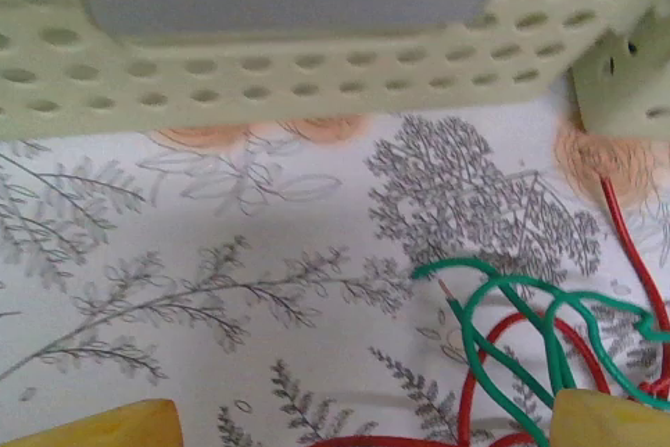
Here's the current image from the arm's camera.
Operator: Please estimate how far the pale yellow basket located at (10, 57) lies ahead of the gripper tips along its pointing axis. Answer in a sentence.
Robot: Counting only the direction the gripper points, the pale yellow basket located at (10, 57) is ahead of the jaw tips by 2.3 inches.
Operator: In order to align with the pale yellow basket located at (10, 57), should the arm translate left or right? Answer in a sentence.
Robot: Horizontally, the pale yellow basket located at (10, 57) is offset from the gripper to the left.
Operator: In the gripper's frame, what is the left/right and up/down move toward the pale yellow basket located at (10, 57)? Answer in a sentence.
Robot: The gripper should go 3.3 inches to the left and 2.1 inches up.
